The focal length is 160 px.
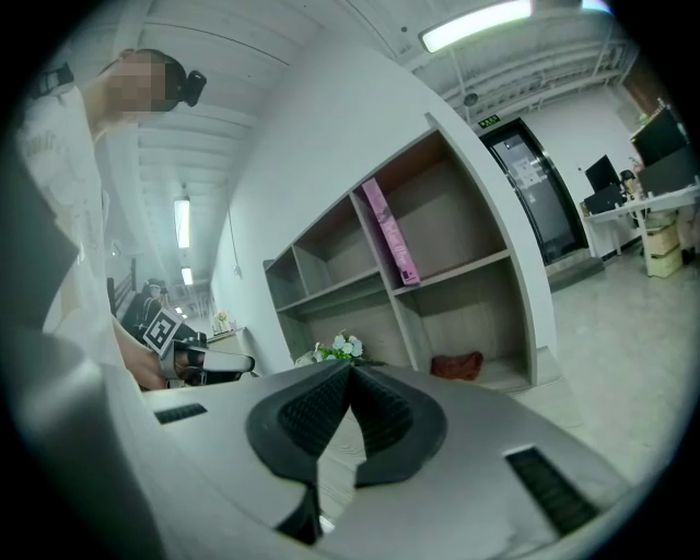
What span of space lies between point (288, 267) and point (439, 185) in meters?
0.748

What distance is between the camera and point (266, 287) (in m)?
1.167

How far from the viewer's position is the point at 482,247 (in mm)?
345

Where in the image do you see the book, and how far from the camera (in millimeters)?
[391,232], 325 millimeters

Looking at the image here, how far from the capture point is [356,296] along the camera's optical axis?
63.6cm

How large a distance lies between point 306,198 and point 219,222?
7.503ft

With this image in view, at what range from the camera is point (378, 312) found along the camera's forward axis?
58.7 centimetres

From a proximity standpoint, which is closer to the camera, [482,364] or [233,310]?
[482,364]

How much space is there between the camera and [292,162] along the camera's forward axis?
30.78 inches

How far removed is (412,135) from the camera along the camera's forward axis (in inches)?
15.77

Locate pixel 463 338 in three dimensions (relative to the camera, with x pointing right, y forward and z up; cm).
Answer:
(31.9, 40.1, -17.6)

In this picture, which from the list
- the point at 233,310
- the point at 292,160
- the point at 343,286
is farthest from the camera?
the point at 233,310

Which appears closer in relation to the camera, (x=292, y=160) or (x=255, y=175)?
(x=292, y=160)

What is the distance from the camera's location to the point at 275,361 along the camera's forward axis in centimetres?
134.2

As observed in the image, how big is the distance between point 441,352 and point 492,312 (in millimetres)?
191

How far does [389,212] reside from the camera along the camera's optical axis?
322mm

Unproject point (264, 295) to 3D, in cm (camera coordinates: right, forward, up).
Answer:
(-69.3, 122.3, -15.3)

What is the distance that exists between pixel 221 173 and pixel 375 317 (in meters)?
2.550
